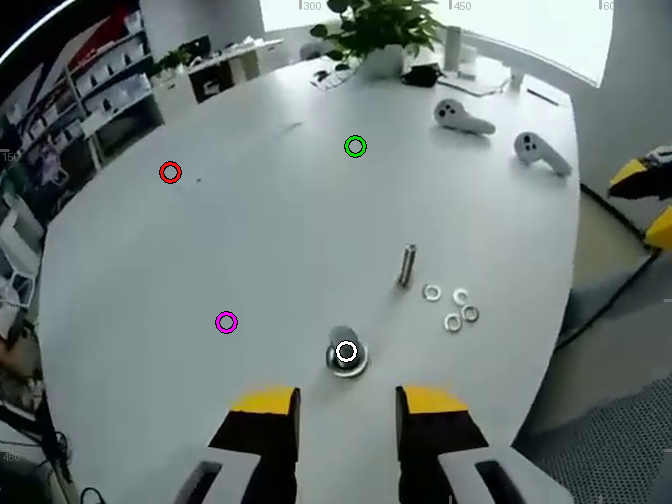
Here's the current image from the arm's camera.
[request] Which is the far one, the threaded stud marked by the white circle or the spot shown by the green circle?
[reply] the spot shown by the green circle
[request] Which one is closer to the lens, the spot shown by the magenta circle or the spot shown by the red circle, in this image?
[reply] the spot shown by the magenta circle
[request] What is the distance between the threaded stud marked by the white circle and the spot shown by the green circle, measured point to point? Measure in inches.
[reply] 15.1 inches
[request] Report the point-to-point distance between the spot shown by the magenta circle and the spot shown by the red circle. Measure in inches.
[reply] 17.2 inches
